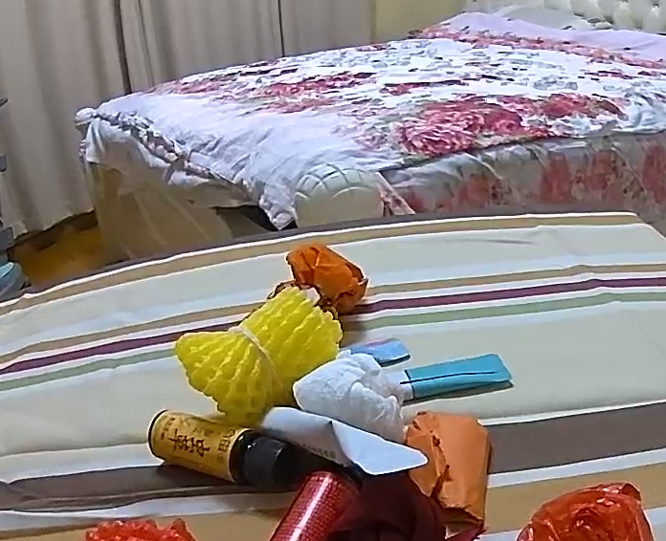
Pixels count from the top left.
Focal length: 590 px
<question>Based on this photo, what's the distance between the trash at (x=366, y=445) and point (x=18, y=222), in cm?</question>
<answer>288.2</answer>
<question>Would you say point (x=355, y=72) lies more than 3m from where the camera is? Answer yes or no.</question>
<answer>no</answer>
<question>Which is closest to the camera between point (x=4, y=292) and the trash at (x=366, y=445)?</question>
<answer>trash at (x=366, y=445)</answer>
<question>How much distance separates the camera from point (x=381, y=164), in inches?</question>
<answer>26.9</answer>
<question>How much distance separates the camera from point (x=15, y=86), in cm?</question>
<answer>236.2</answer>
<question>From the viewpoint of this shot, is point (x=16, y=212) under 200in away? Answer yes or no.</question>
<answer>yes</answer>
